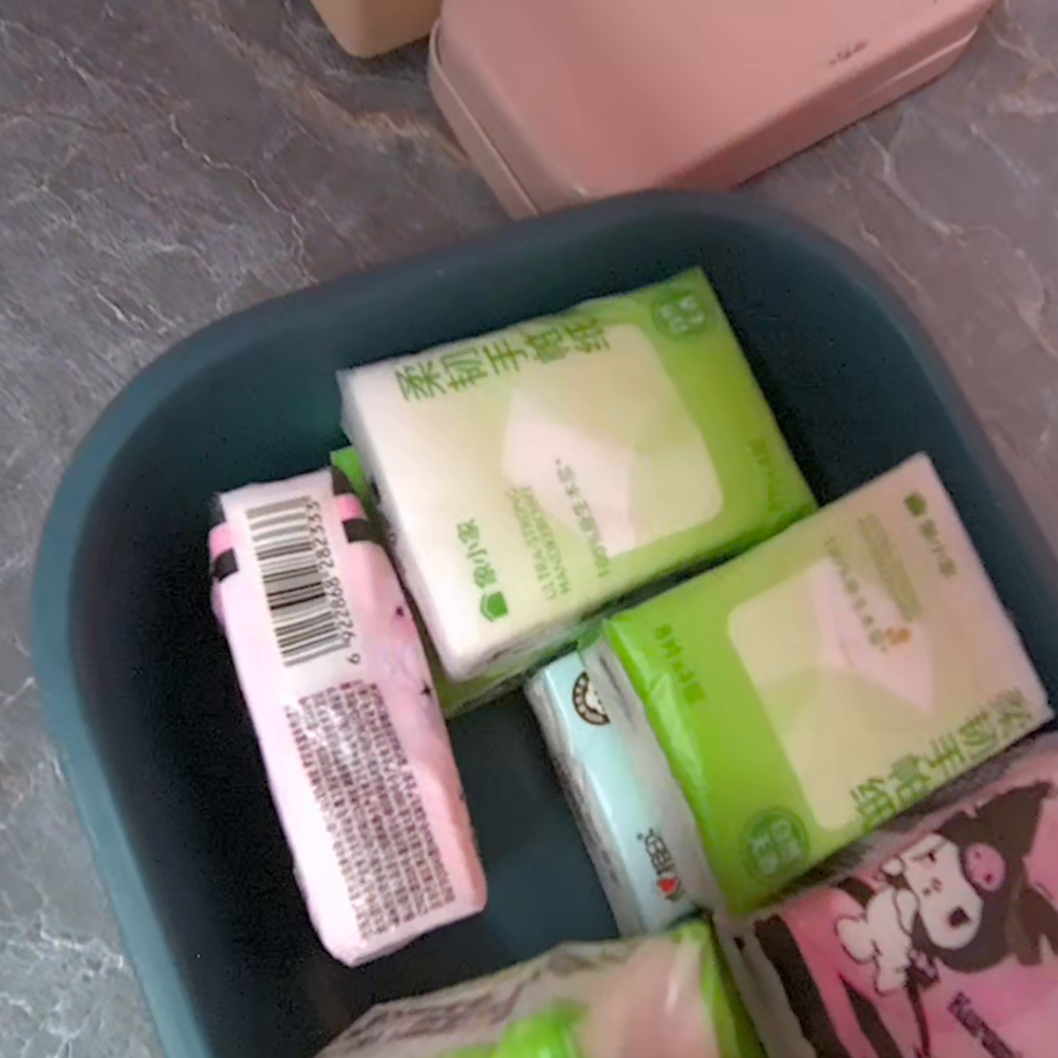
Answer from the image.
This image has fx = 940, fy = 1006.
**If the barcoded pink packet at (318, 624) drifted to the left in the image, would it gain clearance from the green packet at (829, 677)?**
yes

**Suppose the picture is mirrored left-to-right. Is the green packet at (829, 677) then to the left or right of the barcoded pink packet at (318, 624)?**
left

